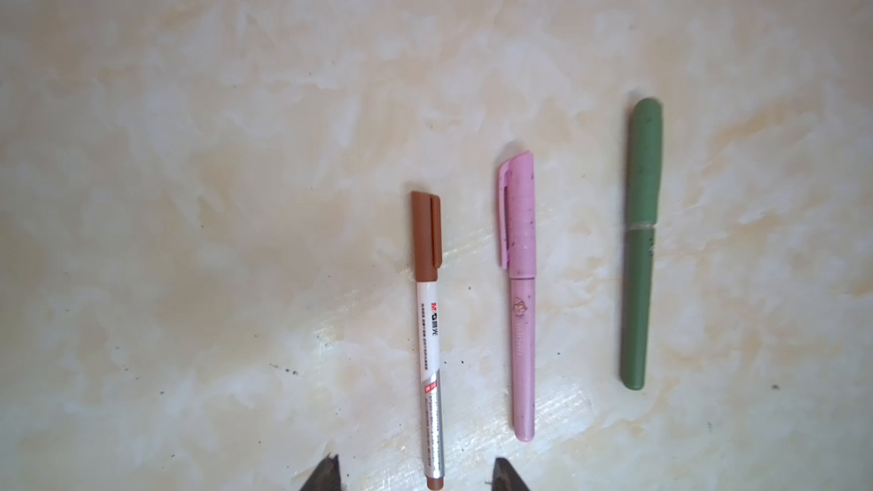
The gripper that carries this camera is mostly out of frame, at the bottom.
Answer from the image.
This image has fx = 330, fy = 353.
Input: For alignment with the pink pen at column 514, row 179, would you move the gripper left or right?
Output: Right!
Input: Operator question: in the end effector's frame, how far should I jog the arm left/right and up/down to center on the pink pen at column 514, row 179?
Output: Go 51 mm to the right and 59 mm up.
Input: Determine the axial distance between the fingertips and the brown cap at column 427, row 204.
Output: That'd be 96 mm.
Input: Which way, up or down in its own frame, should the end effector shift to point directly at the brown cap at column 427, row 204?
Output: It's up in the gripper's frame.
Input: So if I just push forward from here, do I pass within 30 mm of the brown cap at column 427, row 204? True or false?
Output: False
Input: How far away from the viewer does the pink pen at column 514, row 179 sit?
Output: 161 mm.
